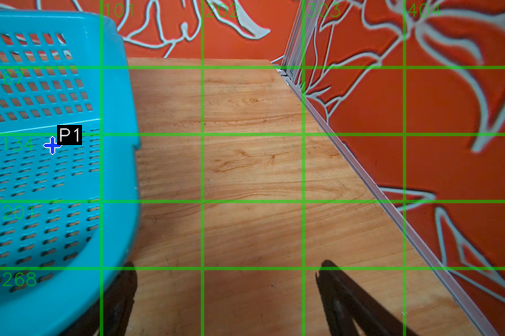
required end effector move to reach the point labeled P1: left: 194 millimetres; up: 8 millimetres; forward: 136 millimetres
